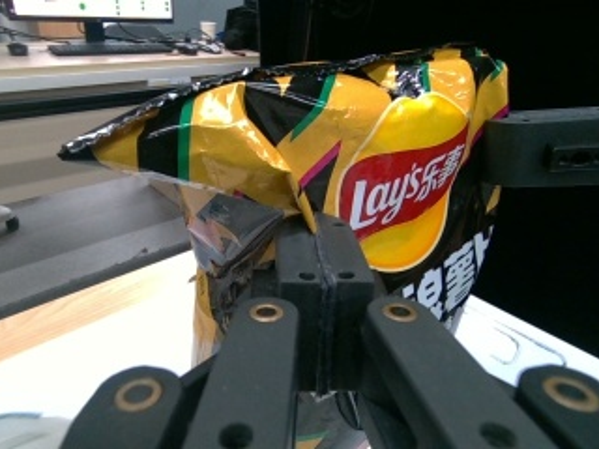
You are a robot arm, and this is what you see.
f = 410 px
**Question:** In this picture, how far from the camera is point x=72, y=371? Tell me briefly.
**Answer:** It's roughly 15.3 inches from the lens.

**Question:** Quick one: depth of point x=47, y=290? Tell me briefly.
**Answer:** Its depth is about 53.5 inches.

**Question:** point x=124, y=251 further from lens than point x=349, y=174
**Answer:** Yes.

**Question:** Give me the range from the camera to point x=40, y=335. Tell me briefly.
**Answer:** 17.3 inches or so.

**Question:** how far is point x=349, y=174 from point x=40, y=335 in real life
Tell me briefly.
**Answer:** 18.5 inches or so.

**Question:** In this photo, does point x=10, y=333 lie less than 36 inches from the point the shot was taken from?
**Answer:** Yes.

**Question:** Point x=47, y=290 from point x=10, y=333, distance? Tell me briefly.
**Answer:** I'd say 42.5 inches.

